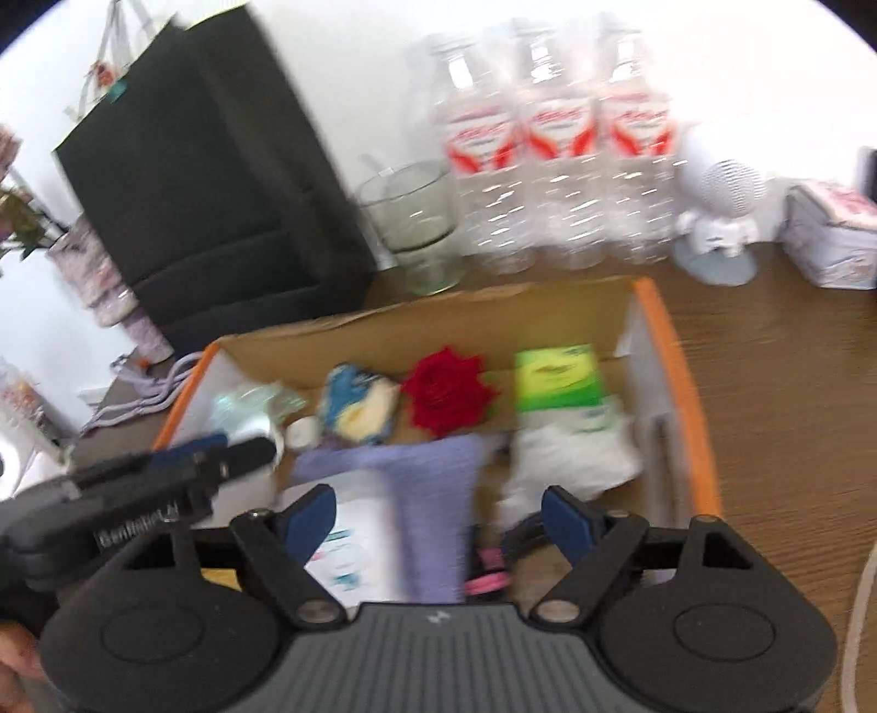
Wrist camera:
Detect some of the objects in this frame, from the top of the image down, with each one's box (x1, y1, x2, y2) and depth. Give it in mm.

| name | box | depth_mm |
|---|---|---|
| black paper bag | [56, 7, 374, 352] | 260 |
| clear plastic bottle | [514, 19, 603, 269] | 238 |
| clear plastic bottle | [600, 20, 676, 264] | 226 |
| clear plastic bottle | [431, 35, 534, 274] | 255 |
| glass cup | [357, 162, 464, 296] | 303 |
| cardboard box | [156, 277, 721, 527] | 241 |
| green yellow box | [515, 345, 606, 430] | 233 |
| red rose | [402, 347, 498, 438] | 253 |
| white plastic bag | [497, 400, 643, 530] | 201 |
| white plastic container | [196, 413, 284, 528] | 245 |
| purple cloth | [295, 435, 485, 604] | 217 |
| white plastic container | [277, 470, 408, 611] | 184 |
| pink black object | [464, 526, 511, 603] | 181 |

